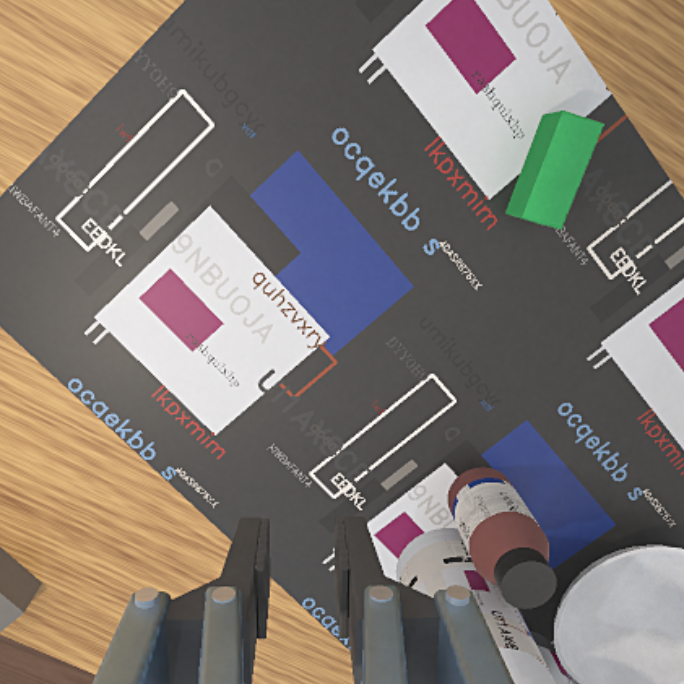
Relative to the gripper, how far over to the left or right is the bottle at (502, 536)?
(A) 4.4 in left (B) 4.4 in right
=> B
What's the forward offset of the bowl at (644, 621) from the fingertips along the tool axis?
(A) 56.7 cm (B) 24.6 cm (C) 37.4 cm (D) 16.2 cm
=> B
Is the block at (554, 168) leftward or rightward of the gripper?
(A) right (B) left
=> A
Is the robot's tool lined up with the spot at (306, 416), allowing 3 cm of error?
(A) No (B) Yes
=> A
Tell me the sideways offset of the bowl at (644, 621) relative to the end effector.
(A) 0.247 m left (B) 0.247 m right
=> B
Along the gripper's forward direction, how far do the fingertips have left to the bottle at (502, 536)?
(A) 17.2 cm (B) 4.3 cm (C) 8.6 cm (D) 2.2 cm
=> A
